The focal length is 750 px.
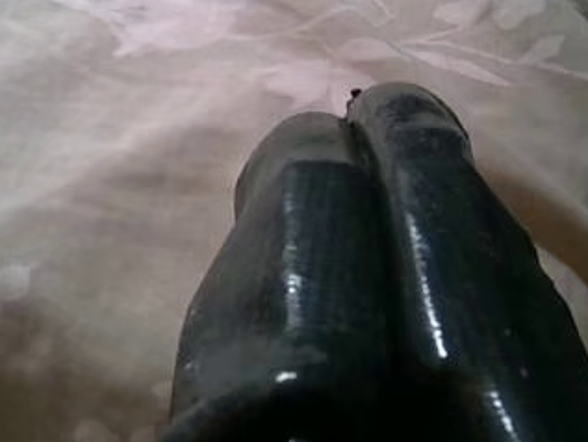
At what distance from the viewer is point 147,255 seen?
8.28 inches

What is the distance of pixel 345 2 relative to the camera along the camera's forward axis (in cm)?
26.5

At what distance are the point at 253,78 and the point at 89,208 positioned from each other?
2.70 inches

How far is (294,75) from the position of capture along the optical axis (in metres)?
0.24

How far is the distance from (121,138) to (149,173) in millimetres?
17

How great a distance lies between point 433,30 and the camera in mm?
258

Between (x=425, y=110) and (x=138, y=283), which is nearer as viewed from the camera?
(x=425, y=110)

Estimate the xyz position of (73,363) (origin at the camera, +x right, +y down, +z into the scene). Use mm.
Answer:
(-58, 37, 201)

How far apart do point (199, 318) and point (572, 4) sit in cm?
26.7

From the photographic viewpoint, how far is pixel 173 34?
0.26 metres

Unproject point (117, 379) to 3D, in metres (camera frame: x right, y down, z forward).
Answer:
(-0.046, 0.041, 0.200)

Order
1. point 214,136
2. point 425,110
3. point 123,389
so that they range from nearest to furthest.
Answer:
point 425,110, point 123,389, point 214,136

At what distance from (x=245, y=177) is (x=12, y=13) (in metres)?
0.22

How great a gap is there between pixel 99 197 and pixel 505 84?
0.14 meters

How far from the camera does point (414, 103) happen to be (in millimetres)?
85

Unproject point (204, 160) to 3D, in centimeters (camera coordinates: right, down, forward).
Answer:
(-2.7, -1.9, 22.6)

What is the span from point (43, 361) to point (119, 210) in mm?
45

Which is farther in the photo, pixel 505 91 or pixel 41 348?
pixel 505 91

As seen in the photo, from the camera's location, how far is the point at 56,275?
0.21 m

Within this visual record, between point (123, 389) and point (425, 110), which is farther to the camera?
point (123, 389)

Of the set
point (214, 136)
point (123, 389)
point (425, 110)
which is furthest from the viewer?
point (214, 136)

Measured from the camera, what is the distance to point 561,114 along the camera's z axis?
239 millimetres

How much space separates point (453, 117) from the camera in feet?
0.30
